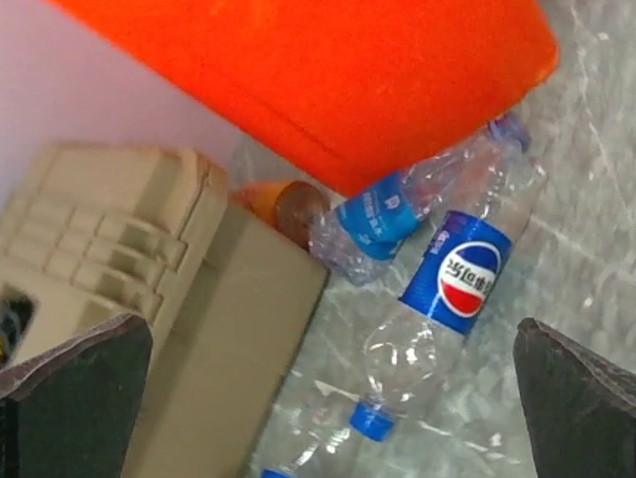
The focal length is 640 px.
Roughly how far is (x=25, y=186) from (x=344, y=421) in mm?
335

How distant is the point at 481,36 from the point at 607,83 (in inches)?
4.18

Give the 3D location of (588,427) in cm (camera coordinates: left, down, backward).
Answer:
(-4.4, 3.1, -10.0)

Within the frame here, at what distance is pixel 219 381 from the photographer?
505mm

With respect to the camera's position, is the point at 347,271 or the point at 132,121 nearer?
the point at 347,271

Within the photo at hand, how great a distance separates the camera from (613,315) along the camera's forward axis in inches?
15.79

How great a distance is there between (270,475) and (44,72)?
44.0cm

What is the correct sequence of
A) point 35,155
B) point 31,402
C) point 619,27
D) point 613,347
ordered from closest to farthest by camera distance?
point 31,402 < point 613,347 < point 619,27 < point 35,155

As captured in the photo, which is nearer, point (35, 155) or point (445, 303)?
point (445, 303)

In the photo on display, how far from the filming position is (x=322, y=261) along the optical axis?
1.813 ft

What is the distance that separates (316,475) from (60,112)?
0.43 meters

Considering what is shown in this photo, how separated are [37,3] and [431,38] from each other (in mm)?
387

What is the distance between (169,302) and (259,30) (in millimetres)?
193

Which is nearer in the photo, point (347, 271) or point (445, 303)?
point (445, 303)

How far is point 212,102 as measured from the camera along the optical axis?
0.48 m

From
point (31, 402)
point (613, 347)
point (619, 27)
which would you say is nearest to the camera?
point (31, 402)

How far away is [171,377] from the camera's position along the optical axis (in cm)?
47.0

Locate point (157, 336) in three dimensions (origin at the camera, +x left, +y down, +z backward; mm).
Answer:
(108, 66, -435)

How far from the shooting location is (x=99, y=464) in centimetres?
12.2

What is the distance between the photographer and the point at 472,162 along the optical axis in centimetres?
48.0

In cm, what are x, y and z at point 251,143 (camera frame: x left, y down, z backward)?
(7.6, -11.2, -75.9)

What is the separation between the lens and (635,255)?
16.08 inches

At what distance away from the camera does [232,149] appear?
0.78m
